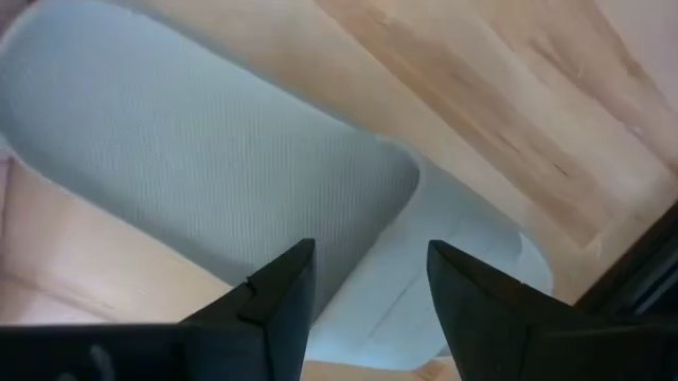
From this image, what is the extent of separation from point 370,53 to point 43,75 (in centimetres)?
13.3

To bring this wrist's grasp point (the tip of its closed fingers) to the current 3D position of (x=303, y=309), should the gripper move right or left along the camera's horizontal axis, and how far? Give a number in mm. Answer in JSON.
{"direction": "left", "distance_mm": 20}

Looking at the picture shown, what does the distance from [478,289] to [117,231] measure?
0.16 meters

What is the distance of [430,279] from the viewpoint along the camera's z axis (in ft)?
0.34

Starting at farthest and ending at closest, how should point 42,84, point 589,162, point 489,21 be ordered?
1. point 589,162
2. point 489,21
3. point 42,84

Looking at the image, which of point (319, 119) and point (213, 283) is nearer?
point (319, 119)

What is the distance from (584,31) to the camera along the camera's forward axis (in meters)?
0.17

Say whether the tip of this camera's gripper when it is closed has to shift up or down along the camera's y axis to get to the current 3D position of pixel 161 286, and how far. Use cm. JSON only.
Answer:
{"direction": "down", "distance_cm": 2.9}

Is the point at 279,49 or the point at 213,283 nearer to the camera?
the point at 279,49

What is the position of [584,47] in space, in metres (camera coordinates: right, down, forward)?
(0.124, -0.075, 0.174)

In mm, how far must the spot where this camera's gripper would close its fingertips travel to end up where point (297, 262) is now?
33

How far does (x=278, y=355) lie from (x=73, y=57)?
5.61 inches

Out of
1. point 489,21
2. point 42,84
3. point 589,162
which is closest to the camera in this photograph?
point 42,84

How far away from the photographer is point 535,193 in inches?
7.74

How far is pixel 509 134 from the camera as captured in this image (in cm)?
18.2

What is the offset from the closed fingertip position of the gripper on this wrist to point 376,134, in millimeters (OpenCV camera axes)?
(7, -48, 56)

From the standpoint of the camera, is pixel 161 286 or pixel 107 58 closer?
pixel 107 58

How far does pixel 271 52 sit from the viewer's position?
0.492 feet

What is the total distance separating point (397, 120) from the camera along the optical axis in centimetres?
16.9

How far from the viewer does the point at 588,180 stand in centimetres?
20.0

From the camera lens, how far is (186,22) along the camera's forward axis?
141 millimetres

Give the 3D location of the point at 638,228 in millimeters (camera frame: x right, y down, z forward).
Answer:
(189, 22, 217)

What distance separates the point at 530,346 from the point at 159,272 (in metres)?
0.17

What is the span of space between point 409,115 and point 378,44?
36 millimetres

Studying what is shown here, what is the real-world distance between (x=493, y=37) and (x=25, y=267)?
249 millimetres

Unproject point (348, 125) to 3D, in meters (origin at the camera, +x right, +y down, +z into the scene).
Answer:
(0.003, -0.032, 0.161)

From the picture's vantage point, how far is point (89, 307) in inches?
6.80
